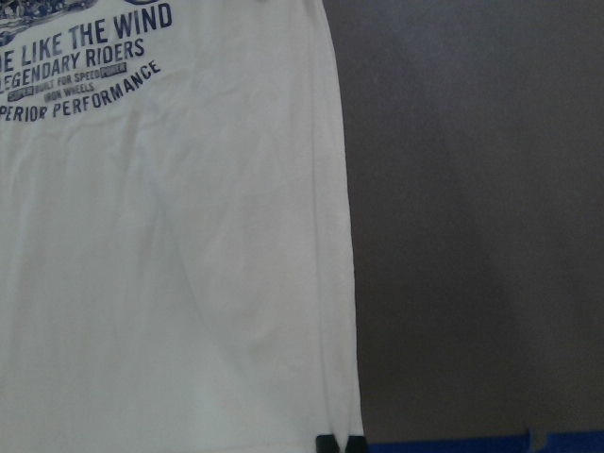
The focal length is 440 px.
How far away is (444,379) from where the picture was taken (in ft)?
0.714

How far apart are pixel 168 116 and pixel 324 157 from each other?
4.15 inches

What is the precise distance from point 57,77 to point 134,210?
113mm

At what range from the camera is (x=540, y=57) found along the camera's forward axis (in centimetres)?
24.3

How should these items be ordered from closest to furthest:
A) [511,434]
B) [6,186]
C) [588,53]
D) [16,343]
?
[511,434] → [588,53] → [16,343] → [6,186]

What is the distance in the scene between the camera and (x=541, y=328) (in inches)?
8.46

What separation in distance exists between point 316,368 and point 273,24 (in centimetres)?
20.6

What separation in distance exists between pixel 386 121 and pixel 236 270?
0.121 m

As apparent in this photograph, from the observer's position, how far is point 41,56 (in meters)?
0.298

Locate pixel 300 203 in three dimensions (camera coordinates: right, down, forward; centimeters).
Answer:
(-0.1, -1.2, 24.3)

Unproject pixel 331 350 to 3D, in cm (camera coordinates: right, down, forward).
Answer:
(1.3, 5.9, 20.5)

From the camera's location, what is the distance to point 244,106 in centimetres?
26.4

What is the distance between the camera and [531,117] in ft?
0.779

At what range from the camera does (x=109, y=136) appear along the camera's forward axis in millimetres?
280

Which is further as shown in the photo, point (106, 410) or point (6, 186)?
point (6, 186)

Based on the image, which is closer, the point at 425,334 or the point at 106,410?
the point at 425,334

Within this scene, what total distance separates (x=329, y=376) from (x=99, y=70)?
0.242m

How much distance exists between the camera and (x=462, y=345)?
0.219 metres

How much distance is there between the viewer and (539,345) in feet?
0.700

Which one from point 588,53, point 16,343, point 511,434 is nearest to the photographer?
point 511,434

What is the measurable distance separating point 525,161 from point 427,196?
0.054 meters

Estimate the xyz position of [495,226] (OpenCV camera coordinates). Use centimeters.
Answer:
(10.1, 0.0, 22.9)
